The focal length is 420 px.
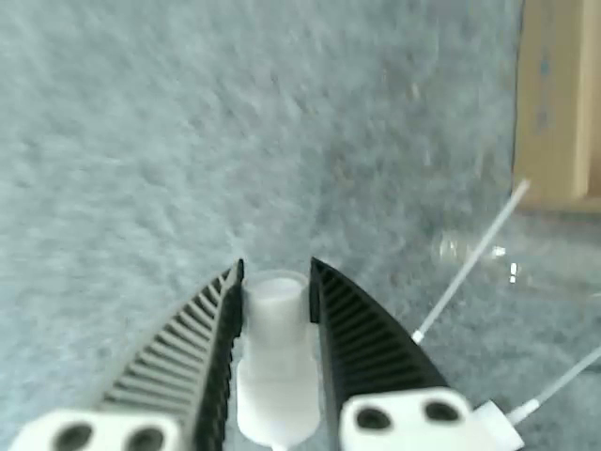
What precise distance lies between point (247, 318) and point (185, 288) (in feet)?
0.310

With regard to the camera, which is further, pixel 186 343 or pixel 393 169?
pixel 393 169

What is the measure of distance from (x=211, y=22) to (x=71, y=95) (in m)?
0.078

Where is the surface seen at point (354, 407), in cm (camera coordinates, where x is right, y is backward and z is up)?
(1.0, -7.6, -3.2)

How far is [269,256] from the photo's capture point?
20.7 cm

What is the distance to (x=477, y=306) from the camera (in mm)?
204

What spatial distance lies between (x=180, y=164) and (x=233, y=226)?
0.040 meters

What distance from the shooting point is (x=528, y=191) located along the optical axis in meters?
0.195

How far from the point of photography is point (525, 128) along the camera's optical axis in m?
0.197

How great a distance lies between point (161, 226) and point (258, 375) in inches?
4.33

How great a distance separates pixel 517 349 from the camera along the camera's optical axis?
0.664 feet

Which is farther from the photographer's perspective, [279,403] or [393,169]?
[393,169]

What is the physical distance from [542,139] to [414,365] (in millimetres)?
145

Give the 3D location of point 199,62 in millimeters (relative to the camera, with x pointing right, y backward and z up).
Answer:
(-49, -208, 81)

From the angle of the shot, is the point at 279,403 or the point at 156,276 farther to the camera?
the point at 156,276

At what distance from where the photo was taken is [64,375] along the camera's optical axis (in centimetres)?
21.1

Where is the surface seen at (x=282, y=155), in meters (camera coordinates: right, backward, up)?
(-0.009, -0.208, 0.036)

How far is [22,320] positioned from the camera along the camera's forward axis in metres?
0.211

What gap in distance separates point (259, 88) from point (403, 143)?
7.5 cm

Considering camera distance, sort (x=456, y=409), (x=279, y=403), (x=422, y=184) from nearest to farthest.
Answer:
(x=456, y=409), (x=279, y=403), (x=422, y=184)

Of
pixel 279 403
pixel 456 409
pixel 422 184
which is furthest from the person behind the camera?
pixel 422 184

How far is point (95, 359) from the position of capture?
210 mm

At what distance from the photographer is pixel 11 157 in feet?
0.693
